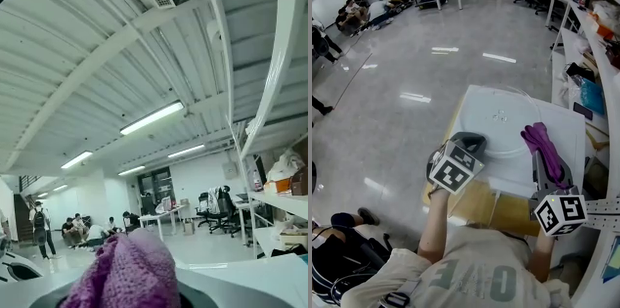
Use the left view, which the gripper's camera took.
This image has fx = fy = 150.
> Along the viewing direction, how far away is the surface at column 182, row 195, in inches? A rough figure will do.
200 inches
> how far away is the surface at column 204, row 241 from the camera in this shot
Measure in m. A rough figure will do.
3.09 metres
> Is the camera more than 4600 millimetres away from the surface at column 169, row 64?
no
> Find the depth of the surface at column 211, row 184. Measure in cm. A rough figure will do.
504 centimetres
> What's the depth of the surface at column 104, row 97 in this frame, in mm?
2409 millimetres
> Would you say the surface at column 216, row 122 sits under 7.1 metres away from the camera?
yes
